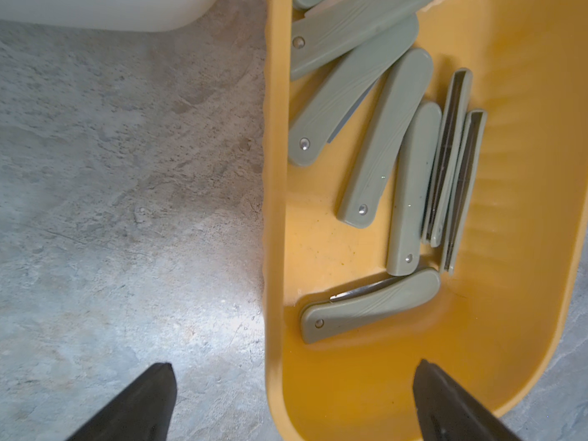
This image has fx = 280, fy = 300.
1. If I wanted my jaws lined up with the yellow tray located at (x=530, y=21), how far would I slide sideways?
Estimate: 13.1 centimeters right.
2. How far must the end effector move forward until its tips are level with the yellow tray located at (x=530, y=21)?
12.3 centimeters ahead.
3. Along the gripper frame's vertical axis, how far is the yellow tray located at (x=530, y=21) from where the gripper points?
Move the gripper 10.7 centimeters up.
